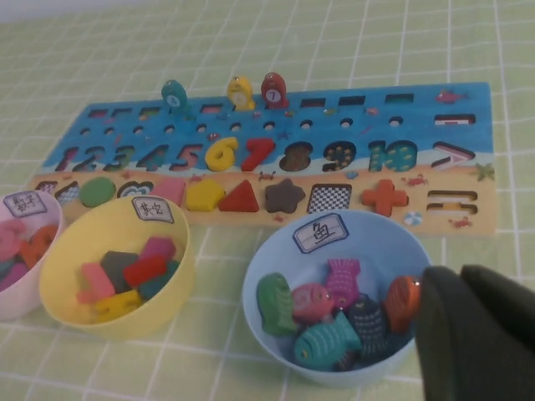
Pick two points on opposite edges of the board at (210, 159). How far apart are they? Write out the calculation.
Real size: about 46.2 cm
Opposite edges: (47, 159), (493, 159)
Size in pixels = 493 - 47 = 446 px
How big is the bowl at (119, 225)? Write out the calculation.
Real size: about 11.8 cm
Opposite edges: (43, 267), (194, 267)
Size in pixels = 194 - 43 = 151 px
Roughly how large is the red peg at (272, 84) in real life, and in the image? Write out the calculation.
Real size: about 3.7 cm
Opposite edges: (270, 72), (277, 108)
Size in pixels = sqrt((277 - 270)^2 + (108 - 72)^2) = 37 px
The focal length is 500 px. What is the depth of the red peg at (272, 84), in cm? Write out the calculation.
Distance from the camera = focal length * real size / size in pixels = 500 * 3.7 / 37 = 50.0 cm
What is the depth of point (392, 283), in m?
0.326
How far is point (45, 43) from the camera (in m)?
0.812
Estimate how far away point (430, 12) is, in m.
0.579
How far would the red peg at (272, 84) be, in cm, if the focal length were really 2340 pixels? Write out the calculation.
Distance from the camera = focal length * real size / size in pixels = 2340 * 3.7 / 37 = 234.0 cm
